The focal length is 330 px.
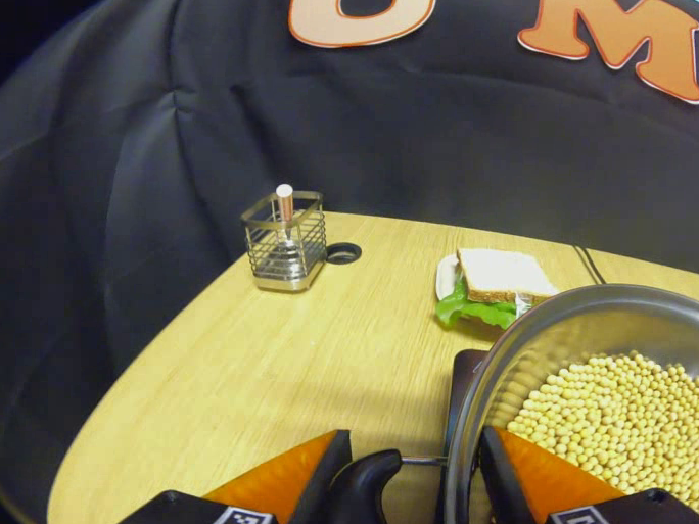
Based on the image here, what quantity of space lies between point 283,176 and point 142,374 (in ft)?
1.565

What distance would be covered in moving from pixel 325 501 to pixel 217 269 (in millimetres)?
672

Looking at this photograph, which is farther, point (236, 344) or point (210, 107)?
point (210, 107)

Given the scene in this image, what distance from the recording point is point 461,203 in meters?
0.528

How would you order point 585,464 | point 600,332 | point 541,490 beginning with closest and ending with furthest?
1. point 541,490
2. point 585,464
3. point 600,332

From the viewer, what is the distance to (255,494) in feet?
0.263

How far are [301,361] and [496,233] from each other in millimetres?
408

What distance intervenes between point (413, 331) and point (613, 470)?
0.851ft

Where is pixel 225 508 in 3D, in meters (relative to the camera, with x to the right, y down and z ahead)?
(-0.042, 0.079, 0.065)

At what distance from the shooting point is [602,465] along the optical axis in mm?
107

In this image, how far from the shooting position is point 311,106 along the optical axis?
0.517m

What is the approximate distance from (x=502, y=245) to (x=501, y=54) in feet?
1.180

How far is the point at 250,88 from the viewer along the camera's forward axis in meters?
0.526

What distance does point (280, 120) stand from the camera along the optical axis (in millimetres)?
551

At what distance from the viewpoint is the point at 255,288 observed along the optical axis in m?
0.426

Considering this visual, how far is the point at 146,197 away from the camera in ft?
1.766

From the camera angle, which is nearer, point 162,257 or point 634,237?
point 634,237

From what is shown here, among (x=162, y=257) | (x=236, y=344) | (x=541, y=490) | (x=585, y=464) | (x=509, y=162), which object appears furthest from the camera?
(x=162, y=257)

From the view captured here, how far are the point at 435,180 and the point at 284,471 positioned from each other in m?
0.516

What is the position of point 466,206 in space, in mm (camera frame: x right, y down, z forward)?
(197, -111, 528)

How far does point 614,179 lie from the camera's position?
0.380m

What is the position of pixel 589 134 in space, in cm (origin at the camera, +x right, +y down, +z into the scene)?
(34.8, -23.9, 36.4)

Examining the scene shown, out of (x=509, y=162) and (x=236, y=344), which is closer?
(x=236, y=344)
